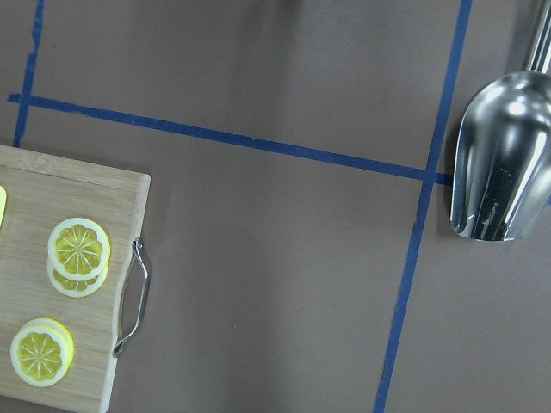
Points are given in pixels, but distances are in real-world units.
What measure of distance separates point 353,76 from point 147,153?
0.696 feet

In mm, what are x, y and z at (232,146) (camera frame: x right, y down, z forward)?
(-42, -57, 386)

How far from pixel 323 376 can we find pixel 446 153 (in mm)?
245

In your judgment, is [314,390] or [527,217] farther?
[314,390]

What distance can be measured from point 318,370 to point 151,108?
30.3 centimetres

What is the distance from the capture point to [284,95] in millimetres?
381

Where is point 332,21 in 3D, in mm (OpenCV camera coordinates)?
(53, -174, 376)

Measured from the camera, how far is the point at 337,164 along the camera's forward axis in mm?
381

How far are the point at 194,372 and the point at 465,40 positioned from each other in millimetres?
412

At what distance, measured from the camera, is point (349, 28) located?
376mm

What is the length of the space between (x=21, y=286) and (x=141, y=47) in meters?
0.260

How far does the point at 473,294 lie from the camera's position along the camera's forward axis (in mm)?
377

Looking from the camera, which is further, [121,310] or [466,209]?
[121,310]

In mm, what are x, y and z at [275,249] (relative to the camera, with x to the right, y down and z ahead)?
(-1, 44, 387)

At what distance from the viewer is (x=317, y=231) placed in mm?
384

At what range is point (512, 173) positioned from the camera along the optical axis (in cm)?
34.6

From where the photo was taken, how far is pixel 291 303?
15.27 inches

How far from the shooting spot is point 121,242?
1.243ft

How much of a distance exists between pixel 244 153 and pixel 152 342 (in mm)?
209

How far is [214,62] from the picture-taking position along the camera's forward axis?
0.384 m
